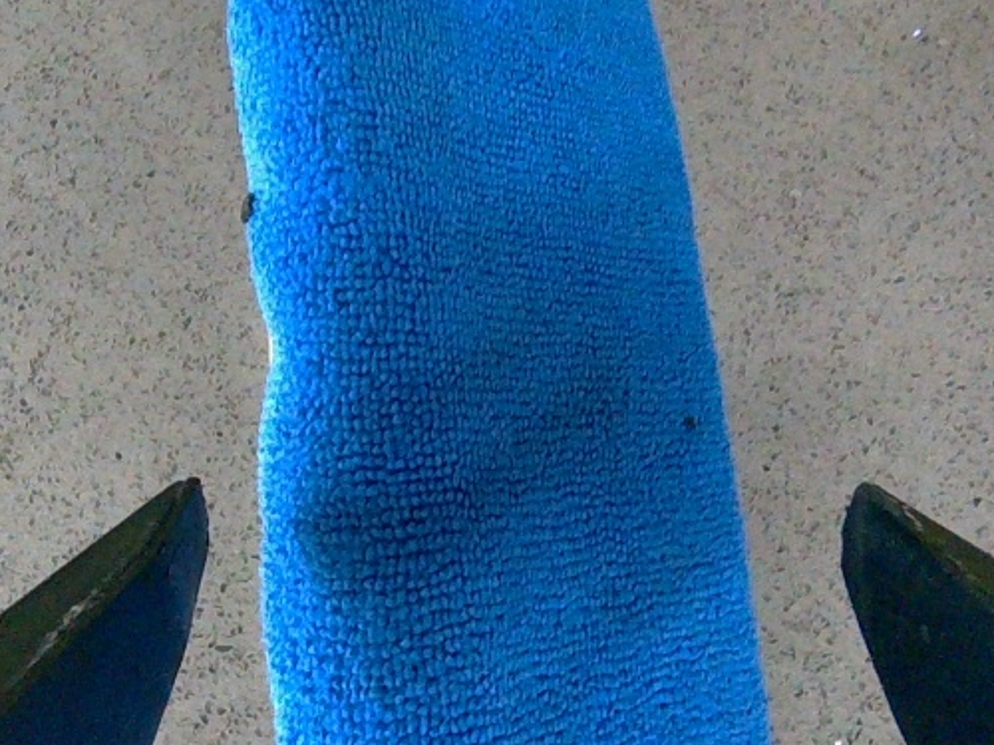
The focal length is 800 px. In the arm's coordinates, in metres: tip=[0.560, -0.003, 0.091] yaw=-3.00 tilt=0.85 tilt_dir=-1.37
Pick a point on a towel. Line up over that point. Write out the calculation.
Towel: pixel (509, 618)
Going straight down, the gripper lands at: (509, 529)
Offset right in the picture ≈ -0.001 m
Offset up in the picture ≈ -0.012 m
Picture right, in the arm's axes = (cos(yaw), sin(yaw)) = (cos(-3.00), sin(-3.00)) = (-0.990, -0.141)
Picture up, in the arm's axes = (-sin(yaw), cos(yaw)) = (0.141, -0.990)
Move = offset right × picture right + offset up × picture up = -0.001 × (-0.990, -0.141) + (-0.012) × (0.141, -0.990) = (-0.001, 0.012) m
Target = tip + move = (0.560, -0.003) + (-0.001, 0.012) = (0.559, 0.009) m
Length of the move = √((-0.001)² + 0.012²) = 0.012 m
Lined up already (within 0.02 m)? 0.012 < 0.02, so yes
